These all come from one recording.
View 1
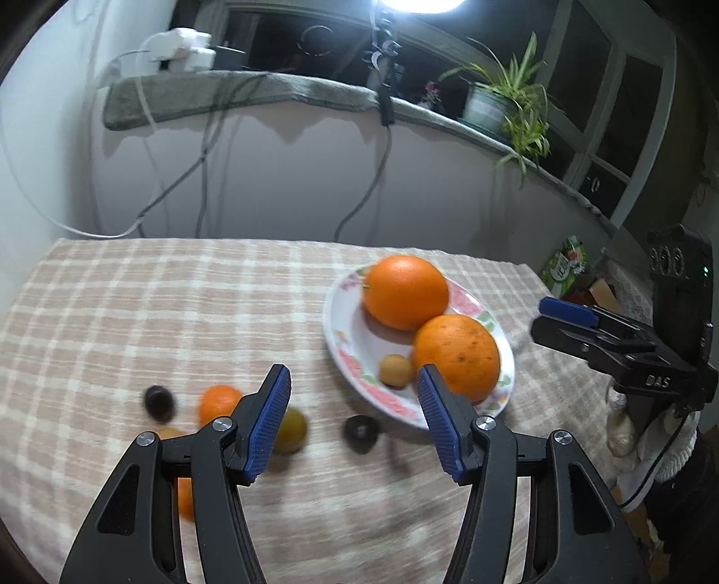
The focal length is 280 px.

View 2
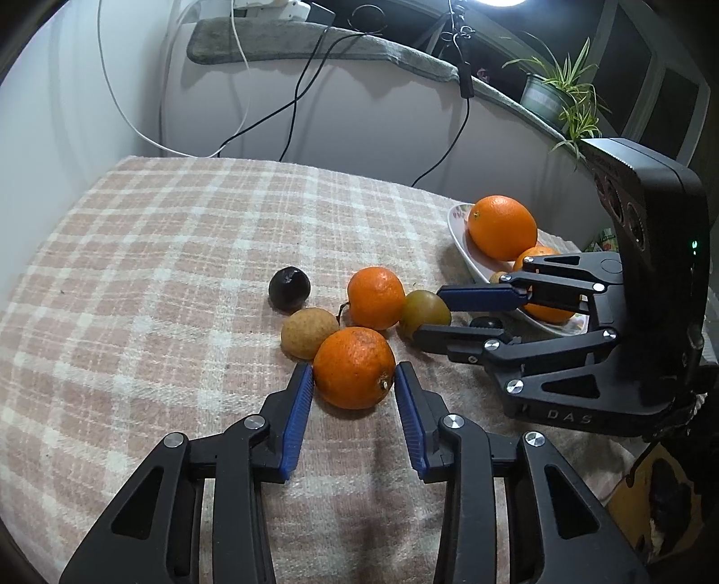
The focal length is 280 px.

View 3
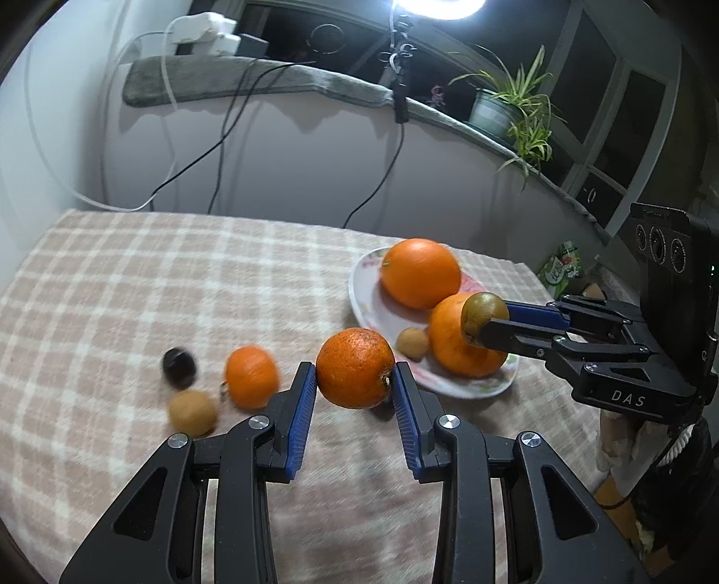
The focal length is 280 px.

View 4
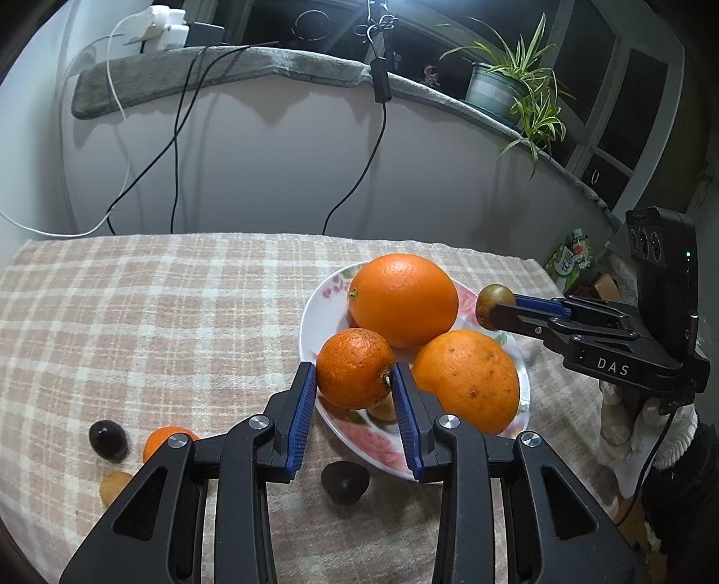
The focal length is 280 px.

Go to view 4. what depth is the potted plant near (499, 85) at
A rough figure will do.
36 cm.
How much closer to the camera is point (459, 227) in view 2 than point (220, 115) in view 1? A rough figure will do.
5 cm.
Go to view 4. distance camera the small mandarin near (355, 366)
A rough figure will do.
11 cm.
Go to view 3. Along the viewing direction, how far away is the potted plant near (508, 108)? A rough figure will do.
42 cm.
